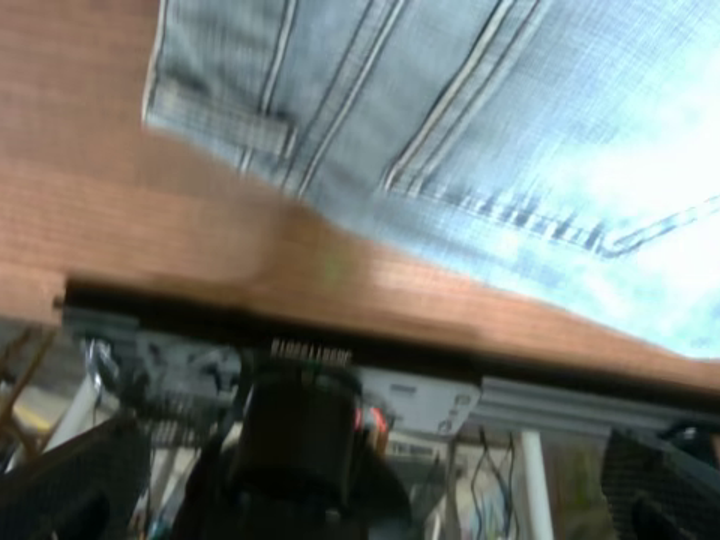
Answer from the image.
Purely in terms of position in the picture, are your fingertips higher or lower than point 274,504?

Higher

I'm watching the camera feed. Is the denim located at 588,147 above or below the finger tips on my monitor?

Above

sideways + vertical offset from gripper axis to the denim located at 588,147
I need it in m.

Right by 0.080 m / up by 0.034 m

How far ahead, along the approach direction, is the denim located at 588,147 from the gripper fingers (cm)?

11.2 cm

